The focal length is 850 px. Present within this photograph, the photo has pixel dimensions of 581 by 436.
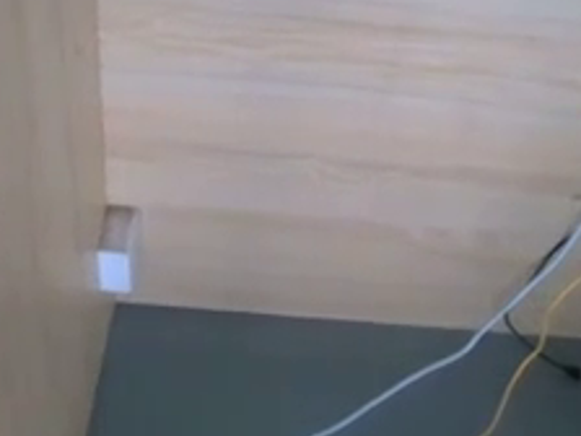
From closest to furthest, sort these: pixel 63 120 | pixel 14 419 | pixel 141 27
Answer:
pixel 14 419, pixel 63 120, pixel 141 27

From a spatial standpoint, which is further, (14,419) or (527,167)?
(527,167)

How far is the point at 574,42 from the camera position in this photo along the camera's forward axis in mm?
884

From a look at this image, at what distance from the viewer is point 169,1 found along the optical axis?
84.2cm

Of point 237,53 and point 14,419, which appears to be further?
point 237,53

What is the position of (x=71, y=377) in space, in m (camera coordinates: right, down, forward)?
(-0.228, 0.167, 0.905)

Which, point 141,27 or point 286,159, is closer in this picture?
point 141,27

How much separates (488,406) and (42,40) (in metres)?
0.752

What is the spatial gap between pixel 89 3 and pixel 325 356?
1.843ft

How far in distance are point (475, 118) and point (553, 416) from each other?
42.5 cm

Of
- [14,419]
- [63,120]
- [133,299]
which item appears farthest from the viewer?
[133,299]

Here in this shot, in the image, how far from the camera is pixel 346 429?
42.94 inches

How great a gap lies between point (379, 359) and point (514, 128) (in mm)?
362

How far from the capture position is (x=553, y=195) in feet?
3.391

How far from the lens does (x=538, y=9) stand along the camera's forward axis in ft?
2.806

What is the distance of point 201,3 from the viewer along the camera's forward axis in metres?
0.845

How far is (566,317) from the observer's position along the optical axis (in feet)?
3.875

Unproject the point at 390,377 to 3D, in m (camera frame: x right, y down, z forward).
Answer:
(0.126, 0.207, 1.139)

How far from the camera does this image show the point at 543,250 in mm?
1102

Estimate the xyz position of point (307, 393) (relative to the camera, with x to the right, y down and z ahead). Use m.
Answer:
(0.019, 0.222, 1.112)

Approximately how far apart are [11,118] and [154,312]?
0.610 meters

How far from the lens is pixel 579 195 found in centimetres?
103.4

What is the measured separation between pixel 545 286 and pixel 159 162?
518 mm
